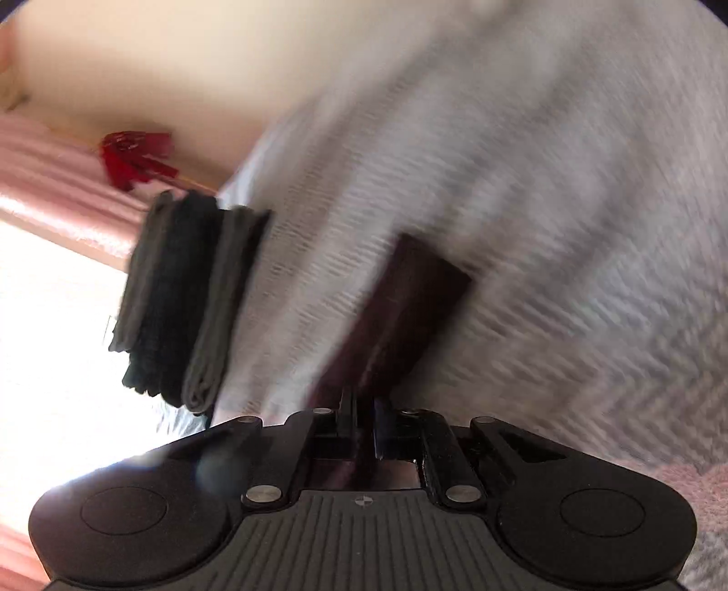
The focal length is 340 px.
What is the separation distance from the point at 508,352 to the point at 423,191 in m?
0.118

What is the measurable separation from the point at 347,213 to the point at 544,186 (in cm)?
16.3

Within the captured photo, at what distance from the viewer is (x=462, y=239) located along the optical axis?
0.533 ft

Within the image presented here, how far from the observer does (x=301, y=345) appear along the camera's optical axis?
0.253 metres

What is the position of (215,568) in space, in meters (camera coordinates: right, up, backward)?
(-0.023, -0.039, -0.037)

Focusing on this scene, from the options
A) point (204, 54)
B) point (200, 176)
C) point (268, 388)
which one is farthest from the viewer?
point (200, 176)

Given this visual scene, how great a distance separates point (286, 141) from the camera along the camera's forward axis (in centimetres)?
49.9

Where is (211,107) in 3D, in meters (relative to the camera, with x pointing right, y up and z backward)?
(-0.795, 1.069, -1.374)

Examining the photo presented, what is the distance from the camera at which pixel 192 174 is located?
1.739 meters

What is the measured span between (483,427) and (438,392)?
6.6 centimetres

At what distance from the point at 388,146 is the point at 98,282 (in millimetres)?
2238

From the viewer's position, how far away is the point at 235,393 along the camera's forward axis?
33.2 cm

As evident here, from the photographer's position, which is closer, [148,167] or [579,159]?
[579,159]

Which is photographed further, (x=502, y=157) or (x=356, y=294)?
(x=356, y=294)

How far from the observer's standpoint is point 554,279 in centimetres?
11.9

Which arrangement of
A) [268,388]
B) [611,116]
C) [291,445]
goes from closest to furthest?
[291,445]
[611,116]
[268,388]

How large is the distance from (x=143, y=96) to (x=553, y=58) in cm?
199.5

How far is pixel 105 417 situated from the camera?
5.882 feet

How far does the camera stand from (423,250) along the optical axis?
6.63 inches

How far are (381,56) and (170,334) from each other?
45.3cm

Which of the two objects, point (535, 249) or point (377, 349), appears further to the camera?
point (377, 349)

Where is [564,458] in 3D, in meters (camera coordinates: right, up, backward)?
(0.046, -0.034, -0.064)

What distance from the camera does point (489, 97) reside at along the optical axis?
174mm
